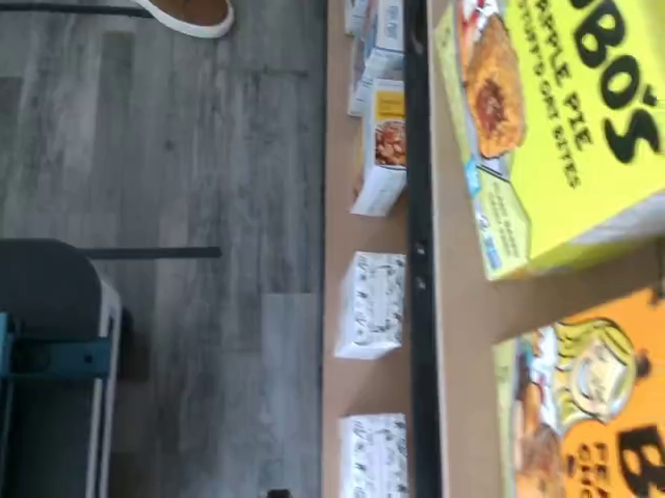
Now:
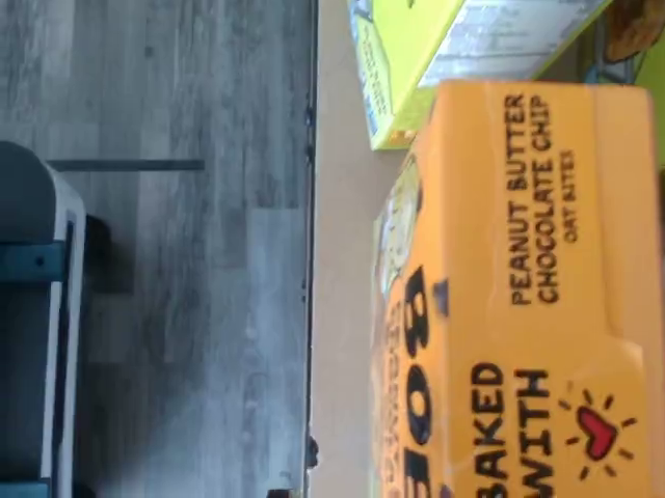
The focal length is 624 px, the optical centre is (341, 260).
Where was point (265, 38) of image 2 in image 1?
[279, 134]
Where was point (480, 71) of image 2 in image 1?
[622, 234]
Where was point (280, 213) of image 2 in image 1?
[293, 297]
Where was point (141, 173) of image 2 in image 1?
[159, 261]
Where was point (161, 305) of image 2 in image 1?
[177, 392]
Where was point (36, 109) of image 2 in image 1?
[57, 198]
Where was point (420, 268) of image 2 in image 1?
[653, 425]
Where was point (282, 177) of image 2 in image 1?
[295, 264]
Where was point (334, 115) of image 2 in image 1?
[452, 250]
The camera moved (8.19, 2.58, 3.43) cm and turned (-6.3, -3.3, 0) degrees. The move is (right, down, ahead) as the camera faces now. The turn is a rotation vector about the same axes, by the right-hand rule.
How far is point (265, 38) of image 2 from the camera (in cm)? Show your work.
Same point in image 1: (279, 134)
Lens distortion: small
With the camera's turn undone = (279, 134) rotated by (6.3, 3.3, 0) degrees = (314, 61)
Disparity in x = 314 - 265 = 49 px
Pixels from centre = 314 - 341 = -27 px
Depth = (focal length × move right - pixels from centre × move ahead) / disparity = (624 × 8.19 - (-27) × 3.43) / 49 = (5110.56 - (-92.61)) / 49 = 5203.17 / 49 = 106.2 cm
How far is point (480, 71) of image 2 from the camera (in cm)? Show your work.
Same point in image 1: (622, 234)
Lens distortion: small
With the camera's turn undone = (622, 234) rotated by (6.3, 3.3, 0) degrees = (670, 163)
Disparity in x = 670 - 480 = 190 px
Pixels from centre = 670 - 341 = 329 px
Depth = (focal length × move right - pixels from centre × move ahead) / disparity = (624 × 8.19 - 329 × 3.43) / 190 = (5110.56 - 1128.47) / 190 = 3982.09 / 190 = 21.0 cm
